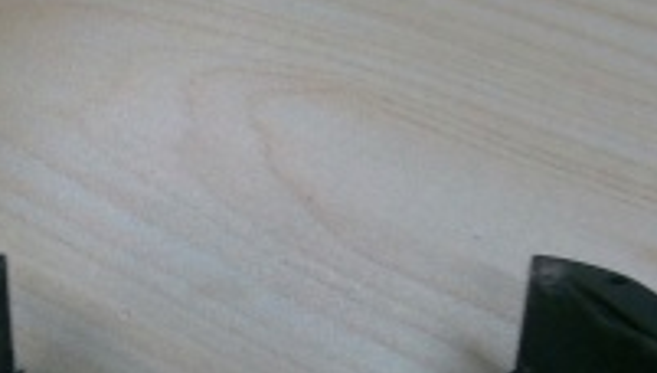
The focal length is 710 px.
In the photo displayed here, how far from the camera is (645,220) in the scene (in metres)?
0.126

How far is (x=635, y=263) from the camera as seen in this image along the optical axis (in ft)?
0.398

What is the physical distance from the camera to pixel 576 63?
144 millimetres

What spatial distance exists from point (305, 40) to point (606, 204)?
0.060 meters

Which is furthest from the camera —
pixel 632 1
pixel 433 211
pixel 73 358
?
pixel 632 1

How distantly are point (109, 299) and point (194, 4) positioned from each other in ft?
0.211

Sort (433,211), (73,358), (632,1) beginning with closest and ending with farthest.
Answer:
(73,358) → (433,211) → (632,1)

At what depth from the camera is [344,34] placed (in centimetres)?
14.1

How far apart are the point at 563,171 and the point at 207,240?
0.062m

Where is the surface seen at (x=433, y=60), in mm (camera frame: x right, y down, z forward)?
(19, -23, 140)

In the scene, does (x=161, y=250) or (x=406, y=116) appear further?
(x=406, y=116)

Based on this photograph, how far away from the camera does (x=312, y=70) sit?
13.5cm

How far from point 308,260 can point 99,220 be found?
34mm

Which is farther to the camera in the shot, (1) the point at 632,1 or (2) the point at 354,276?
(1) the point at 632,1

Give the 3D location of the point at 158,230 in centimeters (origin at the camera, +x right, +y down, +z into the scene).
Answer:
(-2.8, 0.7, 11.2)

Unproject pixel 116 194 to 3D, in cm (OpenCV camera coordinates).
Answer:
(-3.5, 0.1, 11.5)

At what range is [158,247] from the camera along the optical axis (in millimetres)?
111

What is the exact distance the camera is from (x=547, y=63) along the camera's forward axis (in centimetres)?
14.3

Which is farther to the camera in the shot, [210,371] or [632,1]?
[632,1]

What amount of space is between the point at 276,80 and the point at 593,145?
0.056 m

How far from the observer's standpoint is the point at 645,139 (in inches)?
5.36

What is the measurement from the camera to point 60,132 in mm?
120

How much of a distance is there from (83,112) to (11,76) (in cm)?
1.6
